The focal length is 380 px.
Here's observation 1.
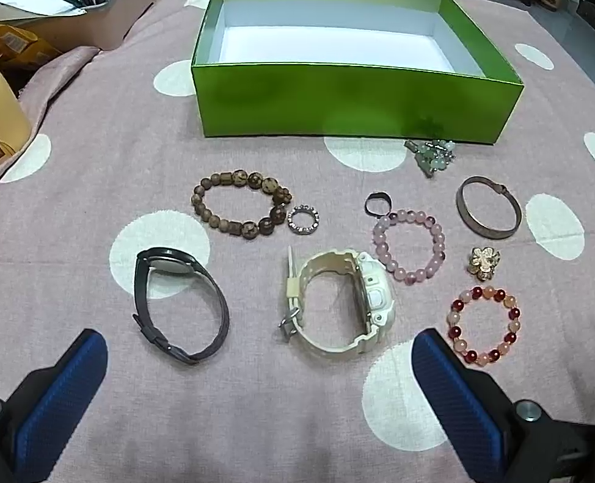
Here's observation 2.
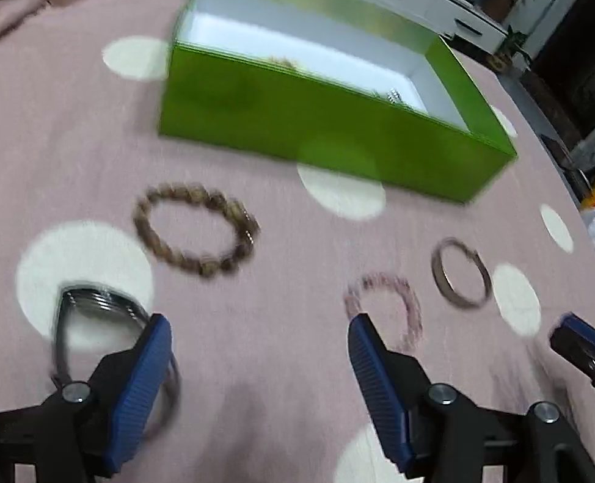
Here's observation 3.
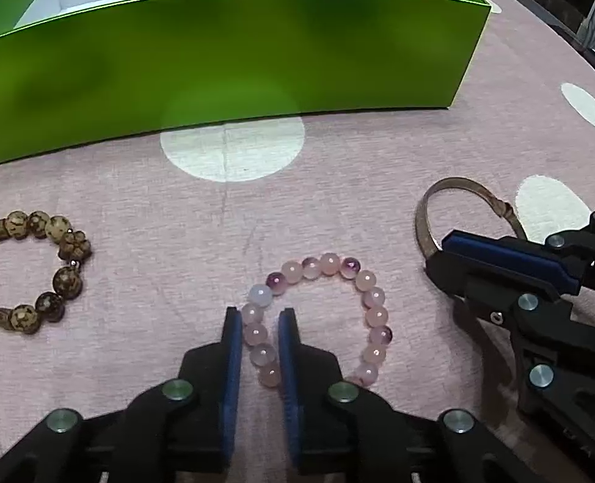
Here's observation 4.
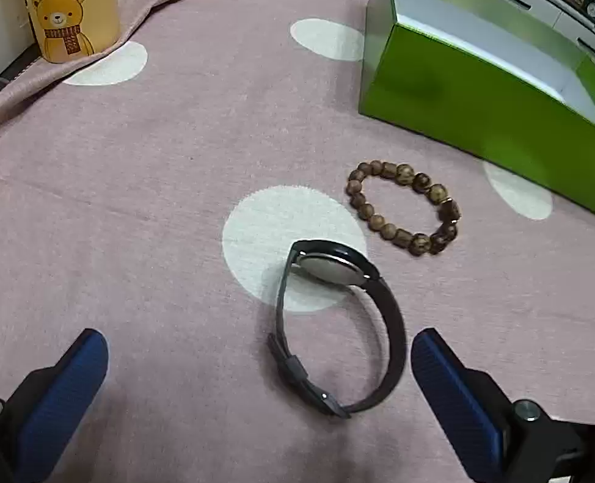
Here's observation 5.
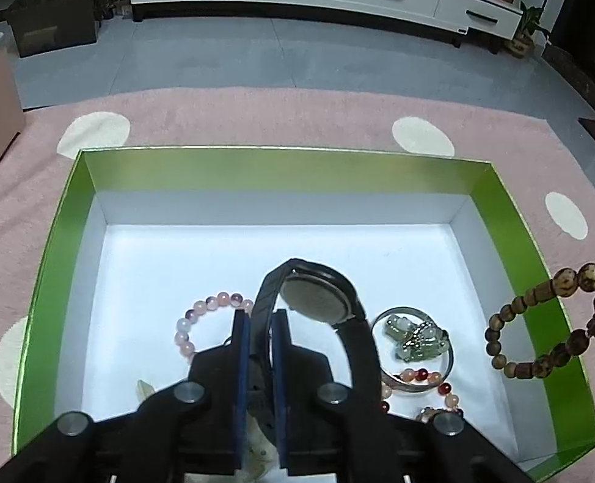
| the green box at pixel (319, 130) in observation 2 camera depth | 0.241 m. |
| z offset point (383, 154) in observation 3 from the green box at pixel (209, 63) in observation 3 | 0.035 m. |
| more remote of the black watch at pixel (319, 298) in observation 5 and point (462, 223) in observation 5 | Point (462, 223) in observation 5. |
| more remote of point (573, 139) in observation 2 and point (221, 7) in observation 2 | Point (573, 139) in observation 2. |
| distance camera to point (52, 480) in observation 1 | 0.159 m. |
